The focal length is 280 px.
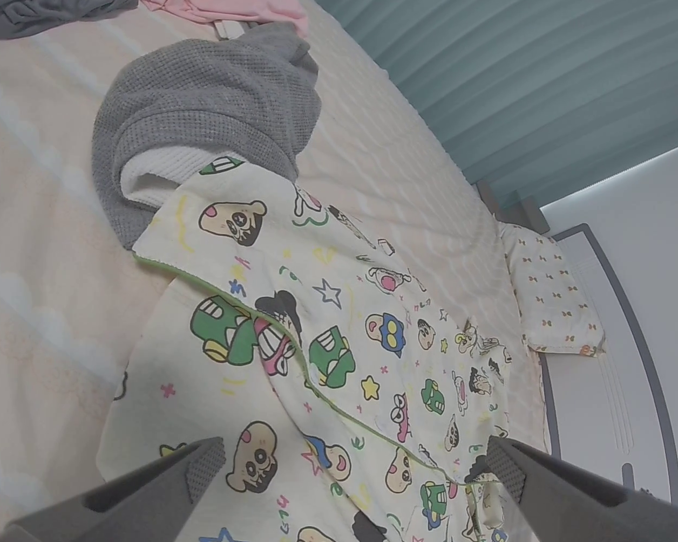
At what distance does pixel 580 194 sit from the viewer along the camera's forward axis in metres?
1.31

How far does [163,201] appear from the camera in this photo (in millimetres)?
155

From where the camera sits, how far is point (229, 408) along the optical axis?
0.15 m

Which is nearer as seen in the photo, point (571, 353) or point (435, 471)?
point (435, 471)

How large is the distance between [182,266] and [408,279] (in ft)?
0.84

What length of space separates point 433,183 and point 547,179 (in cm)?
127.0

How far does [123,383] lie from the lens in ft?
0.38

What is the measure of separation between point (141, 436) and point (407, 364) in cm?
25.5

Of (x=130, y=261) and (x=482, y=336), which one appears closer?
(x=130, y=261)

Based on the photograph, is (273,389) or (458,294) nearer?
(273,389)

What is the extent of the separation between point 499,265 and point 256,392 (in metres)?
0.96

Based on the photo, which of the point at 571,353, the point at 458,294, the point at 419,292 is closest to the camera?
the point at 419,292

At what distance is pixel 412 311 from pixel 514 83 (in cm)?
143.1

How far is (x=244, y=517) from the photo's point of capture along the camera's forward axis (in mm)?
117

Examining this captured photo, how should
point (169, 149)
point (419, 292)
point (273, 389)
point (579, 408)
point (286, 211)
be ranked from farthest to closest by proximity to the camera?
1. point (579, 408)
2. point (419, 292)
3. point (286, 211)
4. point (273, 389)
5. point (169, 149)

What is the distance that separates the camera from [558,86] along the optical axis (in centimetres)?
100.9

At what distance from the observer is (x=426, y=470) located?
238 mm

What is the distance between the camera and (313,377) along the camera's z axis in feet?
0.64

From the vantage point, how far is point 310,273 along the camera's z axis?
0.725ft

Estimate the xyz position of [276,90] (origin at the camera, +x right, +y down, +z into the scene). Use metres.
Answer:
(-0.048, -0.138, 0.194)

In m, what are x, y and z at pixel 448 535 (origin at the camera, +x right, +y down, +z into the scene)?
(0.120, 0.291, 0.213)

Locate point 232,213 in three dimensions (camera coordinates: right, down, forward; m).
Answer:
(-0.073, -0.040, 0.185)

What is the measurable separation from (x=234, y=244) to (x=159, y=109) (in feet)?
0.30
